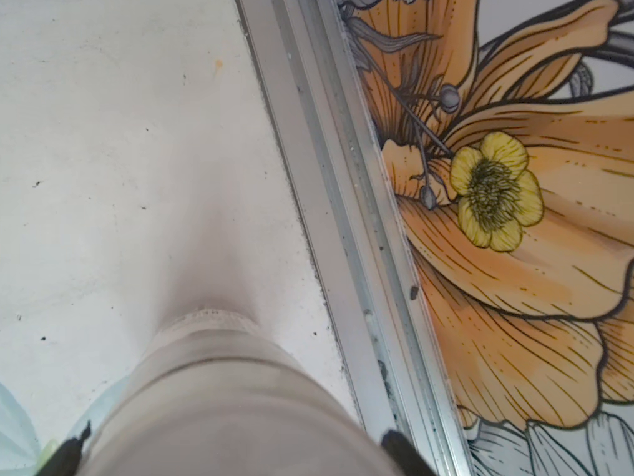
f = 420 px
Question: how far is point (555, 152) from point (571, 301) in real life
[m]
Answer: 0.066 metres.

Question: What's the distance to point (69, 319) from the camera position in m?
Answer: 0.204 metres.

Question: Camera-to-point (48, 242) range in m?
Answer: 0.202 metres.

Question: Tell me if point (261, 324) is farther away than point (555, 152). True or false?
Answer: True.

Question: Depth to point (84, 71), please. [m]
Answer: 0.215 metres.

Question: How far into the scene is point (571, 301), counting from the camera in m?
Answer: 0.226 metres.

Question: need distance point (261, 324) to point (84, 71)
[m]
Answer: 0.170 metres.

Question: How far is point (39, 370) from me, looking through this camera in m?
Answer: 0.197 metres.

